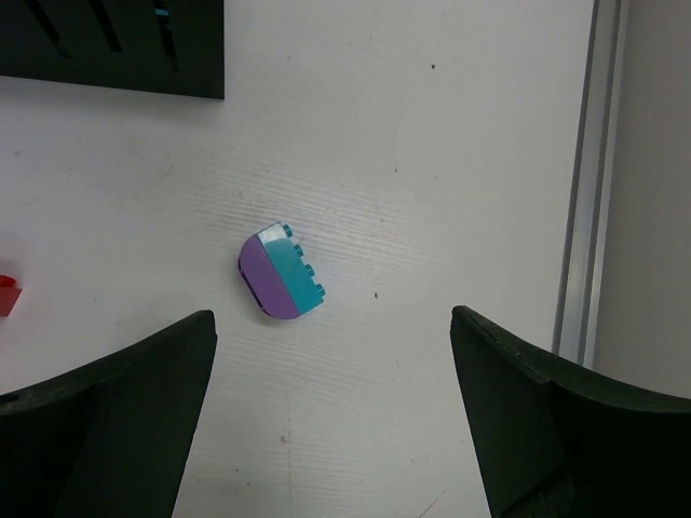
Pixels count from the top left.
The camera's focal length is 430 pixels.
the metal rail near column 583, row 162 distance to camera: 17 inches
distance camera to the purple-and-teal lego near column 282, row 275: 11 inches
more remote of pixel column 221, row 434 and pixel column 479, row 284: Pixel column 479, row 284
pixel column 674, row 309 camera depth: 15 inches
